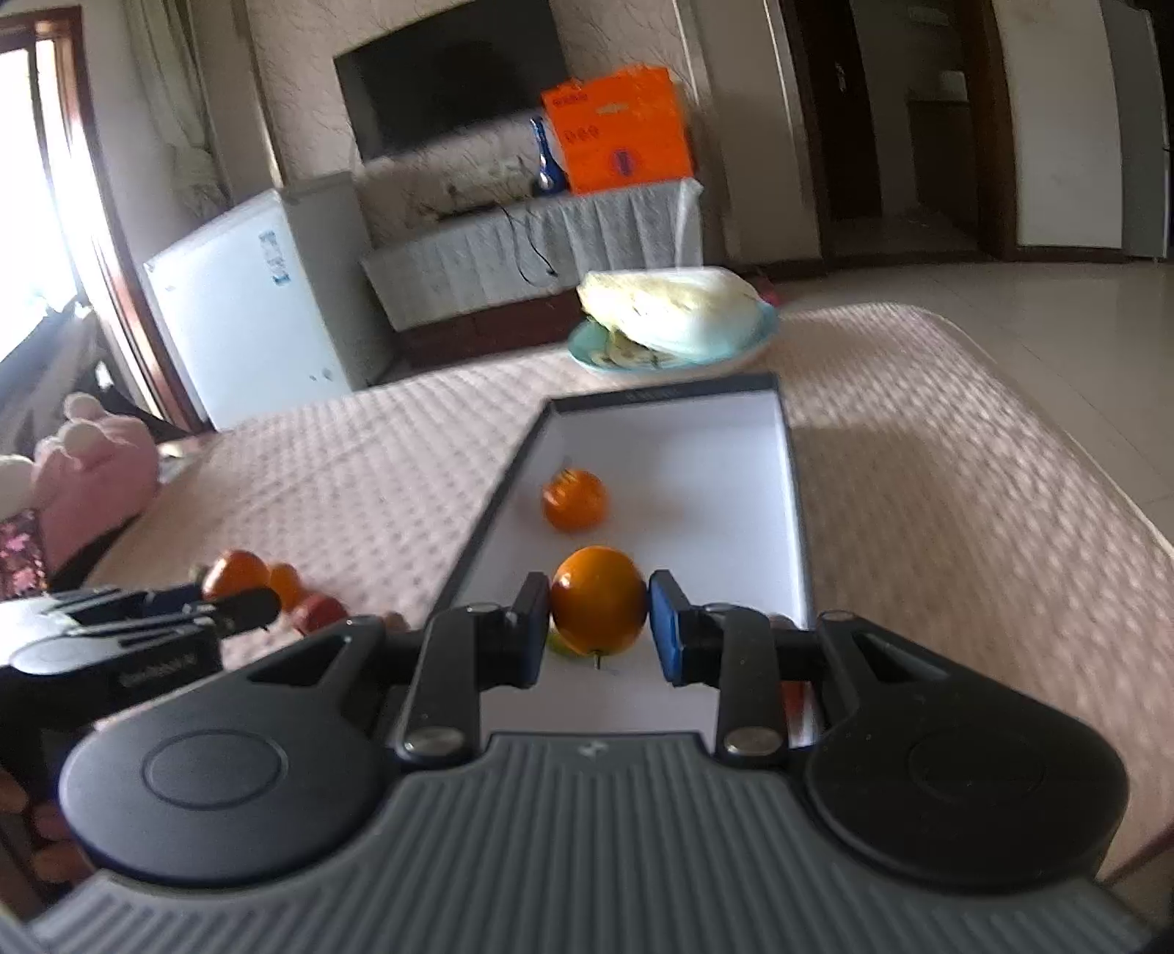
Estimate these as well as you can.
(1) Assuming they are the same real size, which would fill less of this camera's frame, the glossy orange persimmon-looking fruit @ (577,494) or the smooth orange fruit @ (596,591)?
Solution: The glossy orange persimmon-looking fruit.
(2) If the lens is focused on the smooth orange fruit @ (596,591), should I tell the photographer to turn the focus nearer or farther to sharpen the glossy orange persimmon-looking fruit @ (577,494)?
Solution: Farther.
